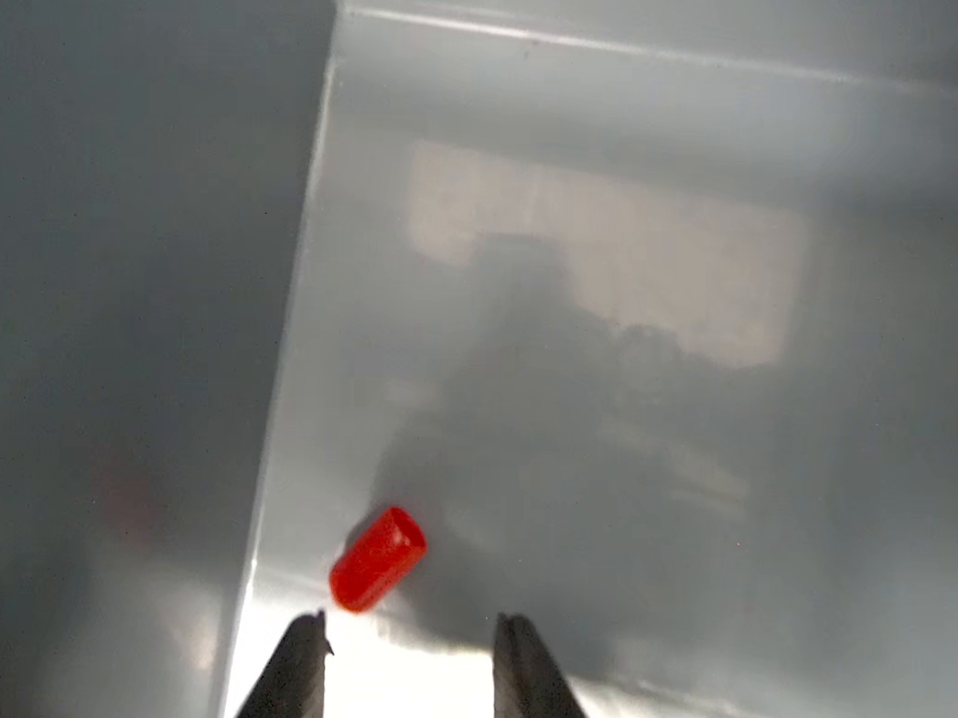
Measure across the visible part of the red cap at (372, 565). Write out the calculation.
Real size: about 2.0 cm
Edges: (336, 601), (416, 522)
Size in the image = sqrt((416 - 336)^2 + (601 - 522)^2) = 112 px
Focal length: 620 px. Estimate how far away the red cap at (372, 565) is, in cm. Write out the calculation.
Distance from the camera = focal length * real size / size in the image = 620 * 2.0 / 112 = 11.1 cm
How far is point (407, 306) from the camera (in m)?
0.113
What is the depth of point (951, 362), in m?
0.098
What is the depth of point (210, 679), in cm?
11.3
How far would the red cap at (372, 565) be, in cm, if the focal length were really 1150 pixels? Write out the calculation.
Distance from the camera = focal length * real size / size in the image = 1150 * 2.0 / 112 = 20.5 cm
